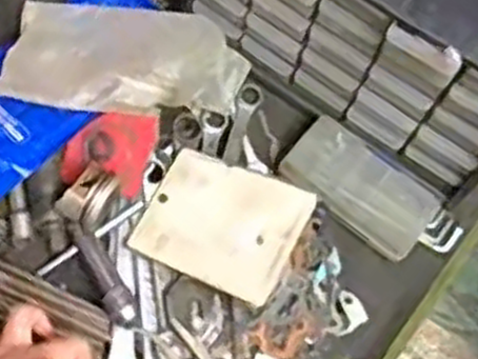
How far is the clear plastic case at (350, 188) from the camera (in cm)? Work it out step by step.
Edges: (298, 139), (420, 235)
Real span ≈ 13.4 cm
Apparent span = √((420 - 298)² + (235 - 139)²) = 155 px
Focal length ≈ 830 px
Distance = focal length × real span / apparent span = 830 × 13.4 / 155 = 71.8 cm
